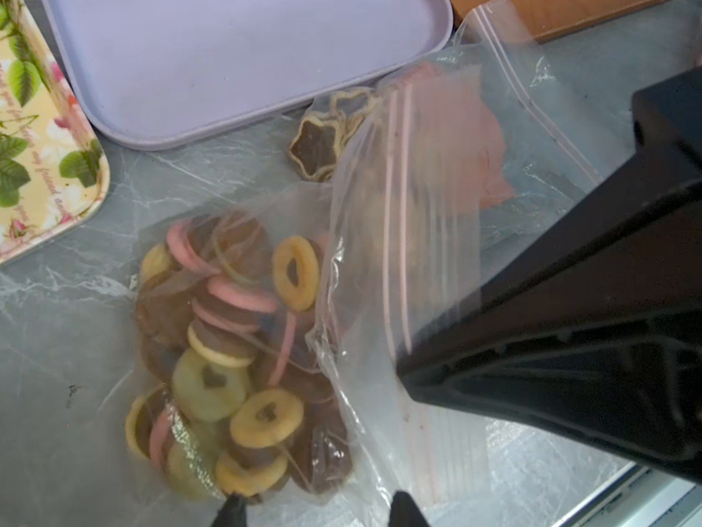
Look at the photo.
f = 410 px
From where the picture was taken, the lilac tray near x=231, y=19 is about 23.9 cm away.
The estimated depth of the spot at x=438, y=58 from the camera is 25.7 cm.
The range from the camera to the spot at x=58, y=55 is 21.1 cm.
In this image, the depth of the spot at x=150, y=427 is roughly 16.8 cm.
